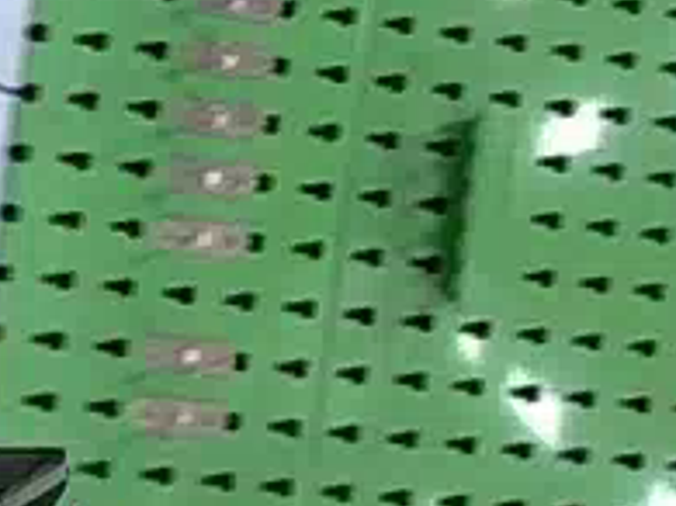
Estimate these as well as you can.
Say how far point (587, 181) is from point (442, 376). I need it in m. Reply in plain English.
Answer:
They're about 0.208 m apart.
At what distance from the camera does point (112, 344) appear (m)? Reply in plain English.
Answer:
I'd say 0.654 m.
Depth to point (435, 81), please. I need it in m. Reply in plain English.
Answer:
The depth is 0.626 m.
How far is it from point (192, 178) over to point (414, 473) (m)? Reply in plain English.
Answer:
approx 0.308 m
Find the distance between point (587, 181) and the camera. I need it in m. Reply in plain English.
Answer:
Maybe 0.628 m.
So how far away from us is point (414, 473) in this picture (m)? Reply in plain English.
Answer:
I'd say 0.640 m.
